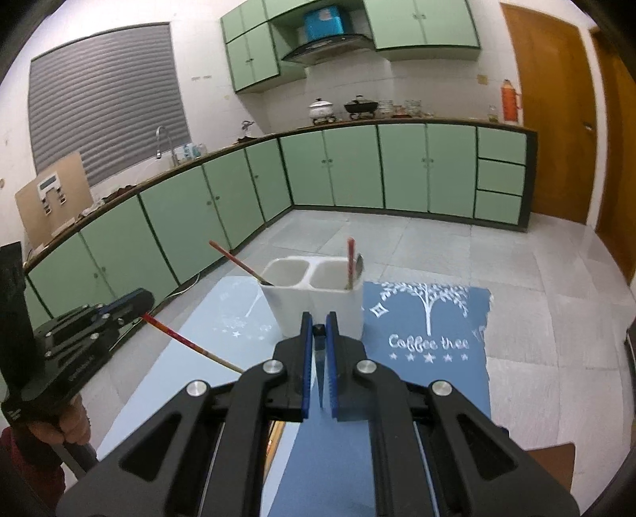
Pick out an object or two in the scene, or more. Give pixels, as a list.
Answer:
- red-tipped chopstick [186, 341]

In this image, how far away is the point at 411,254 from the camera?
141.6 centimetres

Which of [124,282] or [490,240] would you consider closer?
[124,282]

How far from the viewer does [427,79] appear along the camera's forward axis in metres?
1.517

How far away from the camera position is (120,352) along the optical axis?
106.1 centimetres

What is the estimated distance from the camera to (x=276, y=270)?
38.9 cm

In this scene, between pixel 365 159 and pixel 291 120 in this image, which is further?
pixel 291 120

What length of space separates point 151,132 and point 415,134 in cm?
206.9

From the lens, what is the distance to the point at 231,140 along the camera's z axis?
2.187m

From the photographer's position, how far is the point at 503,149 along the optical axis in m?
1.152

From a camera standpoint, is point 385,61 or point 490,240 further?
point 385,61

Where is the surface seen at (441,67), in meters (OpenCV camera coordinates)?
(1.043, -1.619, 1.385)

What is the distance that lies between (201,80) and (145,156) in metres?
0.955

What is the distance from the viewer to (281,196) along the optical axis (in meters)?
2.226

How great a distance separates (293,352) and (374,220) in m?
1.896

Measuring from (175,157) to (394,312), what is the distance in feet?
6.481

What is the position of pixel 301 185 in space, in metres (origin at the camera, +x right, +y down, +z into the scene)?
(-0.153, -0.689, 2.220)

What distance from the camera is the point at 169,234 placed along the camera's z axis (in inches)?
53.08
